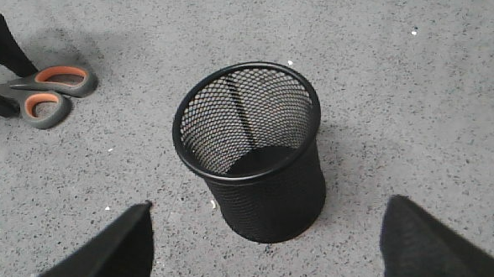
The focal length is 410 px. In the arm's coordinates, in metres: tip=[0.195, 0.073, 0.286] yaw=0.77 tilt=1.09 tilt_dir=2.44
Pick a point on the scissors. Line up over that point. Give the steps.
Scissors: at (29, 91)
Where the gripper would land: below the picture
Gap right in the picture ≈ -0.276 m
Gap up in the picture ≈ 0.256 m
Picture right, in the arm's axes = (cos(yaw), sin(yaw)) = (cos(0.77), sin(0.77)) = (0.718, 0.696)
Picture up, in the arm's axes = (-sin(yaw), cos(yaw)) = (-0.696, 0.718)
Move = gap right × picture right + gap up × picture up = -0.276 × (0.718, 0.696) + 0.256 × (-0.696, 0.718) = (-0.376, -0.008) m
Goal = tip + move = (0.195, 0.073) + (-0.376, -0.008) = (-0.181, 0.065) m
Length of the move = √((-0.376)² + (-0.008)²) = 0.376 m
Lined up to begin with (within 0.02 m)? 0.376 ≥ 0.02, so no
